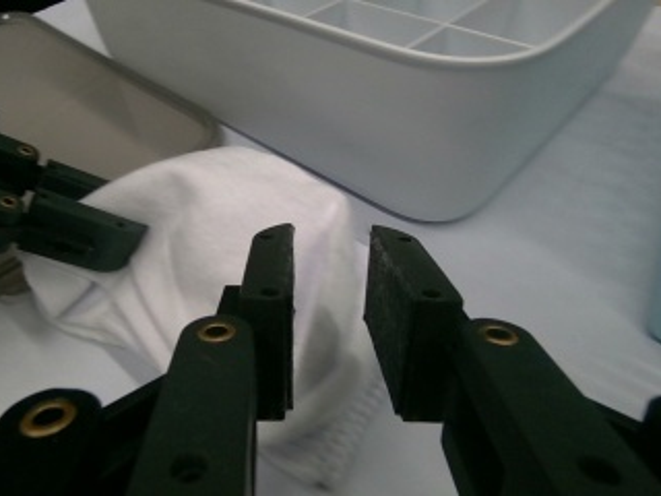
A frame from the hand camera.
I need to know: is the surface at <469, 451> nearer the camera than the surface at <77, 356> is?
yes

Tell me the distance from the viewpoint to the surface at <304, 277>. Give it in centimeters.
13.5 cm

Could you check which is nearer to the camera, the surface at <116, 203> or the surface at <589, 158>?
the surface at <116, 203>

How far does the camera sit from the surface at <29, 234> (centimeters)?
14.0 cm

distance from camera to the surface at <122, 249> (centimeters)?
15.9 cm

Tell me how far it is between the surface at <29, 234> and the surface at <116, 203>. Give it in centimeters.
3.1 cm

